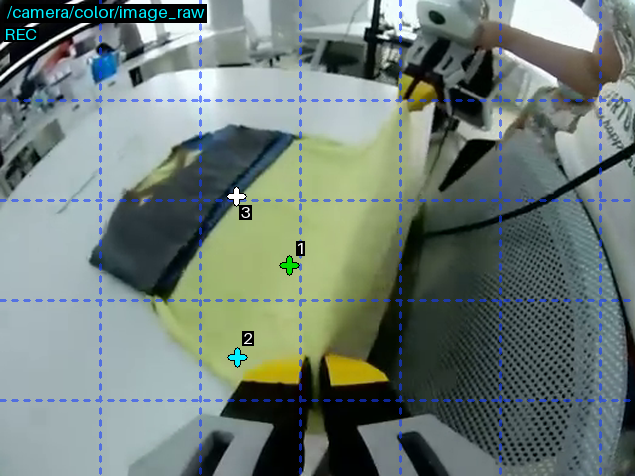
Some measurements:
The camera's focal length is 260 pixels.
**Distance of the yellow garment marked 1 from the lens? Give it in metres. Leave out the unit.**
0.249

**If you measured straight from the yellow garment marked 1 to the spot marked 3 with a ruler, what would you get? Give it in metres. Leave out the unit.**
0.122

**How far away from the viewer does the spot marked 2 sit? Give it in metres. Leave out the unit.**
0.191

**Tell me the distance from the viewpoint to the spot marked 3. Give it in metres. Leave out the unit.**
0.306

